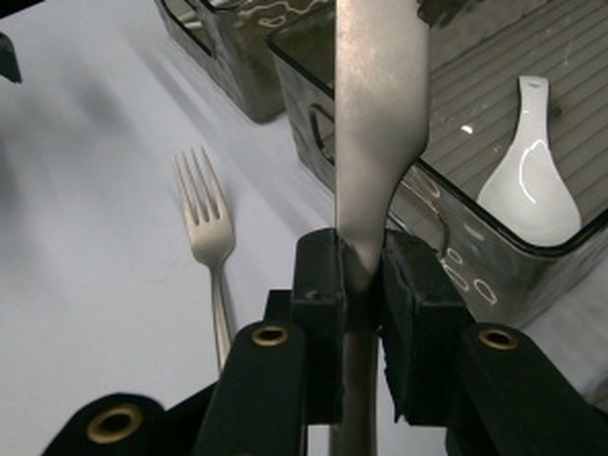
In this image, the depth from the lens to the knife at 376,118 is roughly 0.090 metres.
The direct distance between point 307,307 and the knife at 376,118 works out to 0.042 metres.
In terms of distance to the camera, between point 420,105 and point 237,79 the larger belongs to point 237,79.
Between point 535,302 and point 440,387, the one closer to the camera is point 440,387.
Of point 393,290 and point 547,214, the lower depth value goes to point 393,290.
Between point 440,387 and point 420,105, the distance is 0.053 metres.
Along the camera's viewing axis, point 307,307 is 0.071 metres out.
